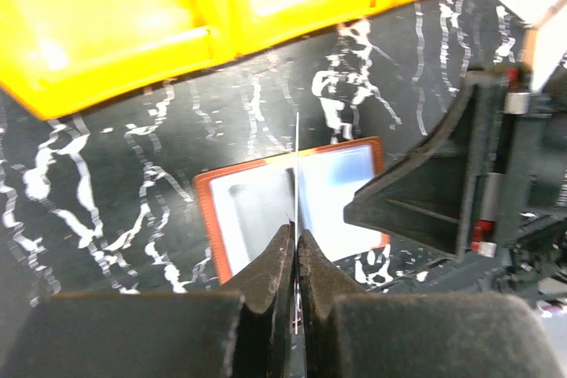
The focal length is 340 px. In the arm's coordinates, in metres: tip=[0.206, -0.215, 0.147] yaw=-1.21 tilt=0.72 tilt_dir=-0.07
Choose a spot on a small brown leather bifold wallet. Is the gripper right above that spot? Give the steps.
Small brown leather bifold wallet: pixel (266, 192)
Spot straight below the gripper: (241, 180)
Gap right in the picture ≈ 0.020 m
Gap up in the picture ≈ -0.011 m
Picture right, in the arm's axes = (cos(yaw), sin(yaw)) = (cos(-1.21), sin(-1.21)) = (0.353, -0.936)
Picture up, in the arm's axes = (-sin(yaw), cos(yaw)) = (0.936, 0.353)
Move = gap right × picture right + gap up × picture up = 0.020 × (0.353, -0.936) + (-0.011) × (0.936, 0.353) = (-0.003, -0.023) m
New position = tip + move = (0.206, -0.215) + (-0.003, -0.023) = (0.203, -0.238) m
Distance to move = √((-0.003)² + (-0.023)²) = 0.023 m
Lined up (within 0.02 m)? 0.023 ≥ 0.02, so no
